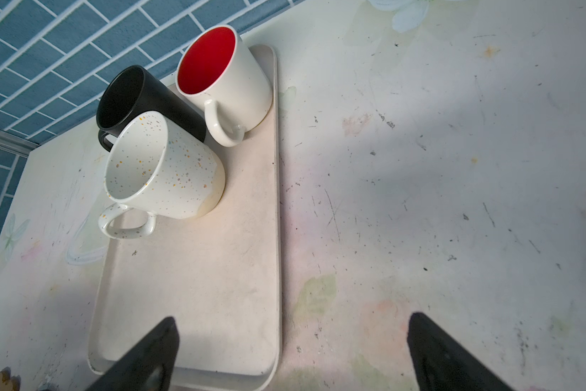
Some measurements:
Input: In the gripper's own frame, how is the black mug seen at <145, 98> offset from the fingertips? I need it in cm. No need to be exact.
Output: Measured from the fingertips in the end effector's frame, the black mug seen at <145, 98> lies 16 centimetres left, 5 centimetres up and 22 centimetres forward.
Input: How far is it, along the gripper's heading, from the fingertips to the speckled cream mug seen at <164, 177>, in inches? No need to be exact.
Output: Around 5 inches to go.
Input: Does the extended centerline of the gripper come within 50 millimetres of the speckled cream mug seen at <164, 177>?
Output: no
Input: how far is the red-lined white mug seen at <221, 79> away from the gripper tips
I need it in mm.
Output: approx 217 millimetres
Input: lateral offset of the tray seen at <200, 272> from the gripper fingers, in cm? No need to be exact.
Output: 10 centimetres left, approximately.
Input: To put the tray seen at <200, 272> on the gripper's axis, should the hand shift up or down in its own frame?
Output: To aim directly at the tray seen at <200, 272>, the end effector must shift, in its own frame, down.
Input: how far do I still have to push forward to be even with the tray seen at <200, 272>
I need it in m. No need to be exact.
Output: Estimated 0.14 metres.
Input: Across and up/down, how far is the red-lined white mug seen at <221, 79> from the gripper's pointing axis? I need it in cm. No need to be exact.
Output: The alignment correction needed for the red-lined white mug seen at <221, 79> in the gripper's frame is 6 centimetres left and 7 centimetres up.
